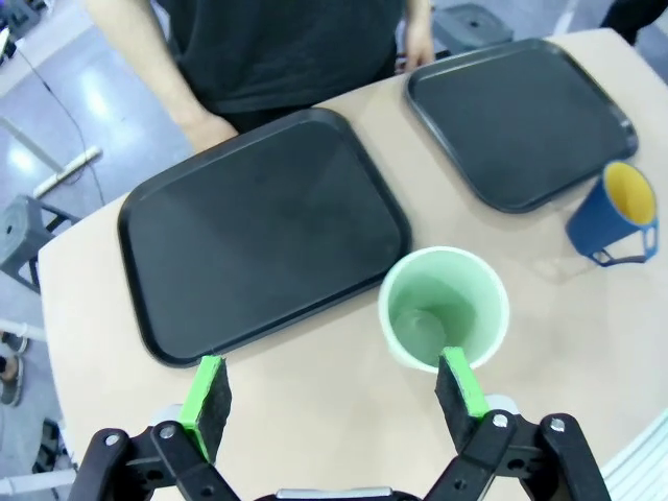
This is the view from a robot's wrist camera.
Of point (304,439) and point (214,206), which sits deeper in the scene?
Answer:
point (214,206)
is point (390,49) closer than 0.7 m to the camera
Answer:
Yes
How far away does point (300,190) sit from the point where this was shot (metres)?
Answer:
0.457
